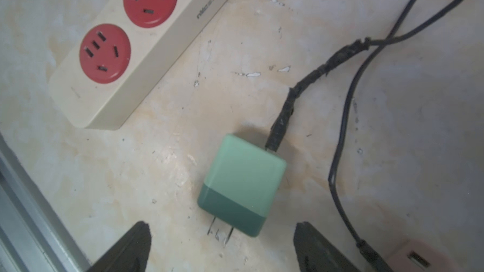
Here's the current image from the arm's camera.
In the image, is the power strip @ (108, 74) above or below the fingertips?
above
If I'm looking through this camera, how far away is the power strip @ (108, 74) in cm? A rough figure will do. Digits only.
12
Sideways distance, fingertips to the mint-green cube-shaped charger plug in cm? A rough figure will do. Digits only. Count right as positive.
1
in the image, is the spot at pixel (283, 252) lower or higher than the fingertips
lower
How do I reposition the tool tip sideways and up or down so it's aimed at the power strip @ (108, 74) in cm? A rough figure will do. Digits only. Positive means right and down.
(-8, -6)
